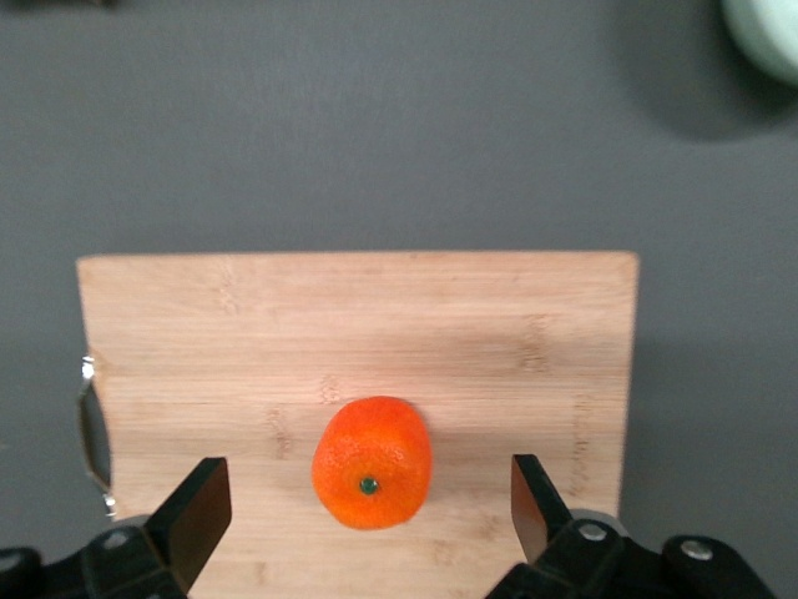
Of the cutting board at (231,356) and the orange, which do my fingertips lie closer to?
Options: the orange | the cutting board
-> the orange
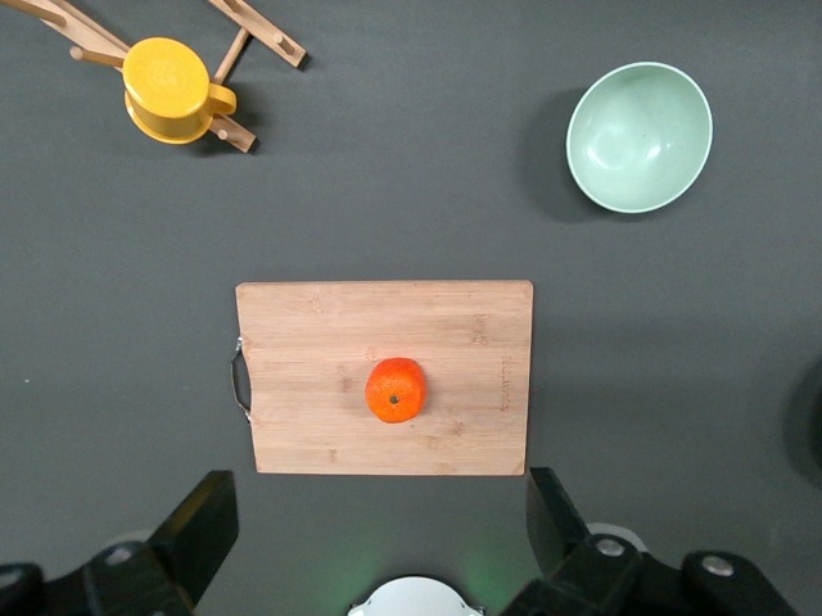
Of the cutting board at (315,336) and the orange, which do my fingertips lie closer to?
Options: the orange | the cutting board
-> the orange
